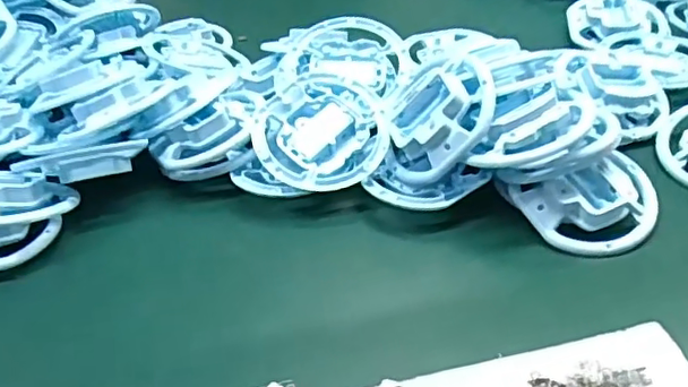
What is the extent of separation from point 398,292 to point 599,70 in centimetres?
27.4

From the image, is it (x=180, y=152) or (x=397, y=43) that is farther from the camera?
(x=397, y=43)

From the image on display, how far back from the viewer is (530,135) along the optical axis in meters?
0.466

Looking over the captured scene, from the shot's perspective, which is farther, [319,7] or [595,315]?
[319,7]

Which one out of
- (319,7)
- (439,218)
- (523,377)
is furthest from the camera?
(319,7)

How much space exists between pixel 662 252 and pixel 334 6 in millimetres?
565

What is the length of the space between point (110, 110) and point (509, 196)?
1.038ft

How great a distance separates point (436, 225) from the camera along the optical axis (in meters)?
0.499

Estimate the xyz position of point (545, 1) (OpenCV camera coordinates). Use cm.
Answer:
(24.9, -23.7, 81.6)

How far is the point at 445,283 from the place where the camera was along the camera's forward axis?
0.481 m

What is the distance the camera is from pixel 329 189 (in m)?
0.504

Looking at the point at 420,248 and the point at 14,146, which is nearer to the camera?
the point at 420,248

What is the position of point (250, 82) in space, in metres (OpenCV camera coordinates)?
(-0.087, -0.104, 0.617)

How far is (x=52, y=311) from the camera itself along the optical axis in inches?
17.28

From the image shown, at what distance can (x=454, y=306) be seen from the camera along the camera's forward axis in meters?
0.477

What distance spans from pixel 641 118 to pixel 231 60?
404 mm

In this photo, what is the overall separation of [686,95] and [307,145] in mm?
372

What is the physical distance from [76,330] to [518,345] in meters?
0.300

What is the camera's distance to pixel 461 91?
48.3cm

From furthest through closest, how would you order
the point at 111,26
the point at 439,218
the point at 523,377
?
1. the point at 111,26
2. the point at 439,218
3. the point at 523,377

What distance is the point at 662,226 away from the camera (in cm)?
48.3

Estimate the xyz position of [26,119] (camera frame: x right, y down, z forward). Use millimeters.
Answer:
(-265, -62, 551)

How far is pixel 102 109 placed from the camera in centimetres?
52.0
